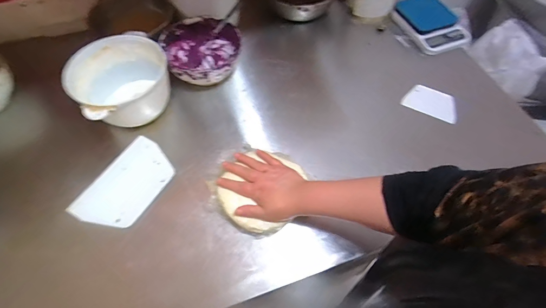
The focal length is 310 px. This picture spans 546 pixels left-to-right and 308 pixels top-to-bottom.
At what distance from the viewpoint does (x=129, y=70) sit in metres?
0.685

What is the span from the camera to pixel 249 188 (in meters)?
0.531

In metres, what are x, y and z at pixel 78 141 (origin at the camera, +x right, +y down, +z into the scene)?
(-0.429, -0.028, 0.680)

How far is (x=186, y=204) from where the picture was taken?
59.8 centimetres

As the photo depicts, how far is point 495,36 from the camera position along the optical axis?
842mm

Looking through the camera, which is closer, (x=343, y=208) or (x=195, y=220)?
(x=343, y=208)

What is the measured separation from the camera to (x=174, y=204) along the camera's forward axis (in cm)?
59.7

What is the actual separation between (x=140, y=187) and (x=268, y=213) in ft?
0.894

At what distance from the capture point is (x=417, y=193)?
39.9cm

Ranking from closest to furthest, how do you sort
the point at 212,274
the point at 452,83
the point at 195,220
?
the point at 212,274
the point at 195,220
the point at 452,83

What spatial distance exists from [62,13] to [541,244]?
1.036 metres

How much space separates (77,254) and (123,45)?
1.363 ft

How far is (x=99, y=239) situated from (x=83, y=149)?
0.729 ft

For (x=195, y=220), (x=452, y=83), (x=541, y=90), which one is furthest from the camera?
(x=541, y=90)

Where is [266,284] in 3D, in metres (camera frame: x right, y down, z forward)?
(-0.011, 0.219, 0.516)

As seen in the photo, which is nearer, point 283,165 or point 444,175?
point 444,175

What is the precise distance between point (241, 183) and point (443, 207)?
1.028 ft

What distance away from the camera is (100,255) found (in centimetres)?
54.2

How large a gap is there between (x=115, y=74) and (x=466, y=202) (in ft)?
2.289

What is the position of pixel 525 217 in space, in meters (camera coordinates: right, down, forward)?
(0.189, 0.047, 0.232)

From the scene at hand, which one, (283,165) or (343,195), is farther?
(283,165)

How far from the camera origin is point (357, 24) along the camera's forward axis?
86.9 cm

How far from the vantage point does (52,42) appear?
0.733 meters
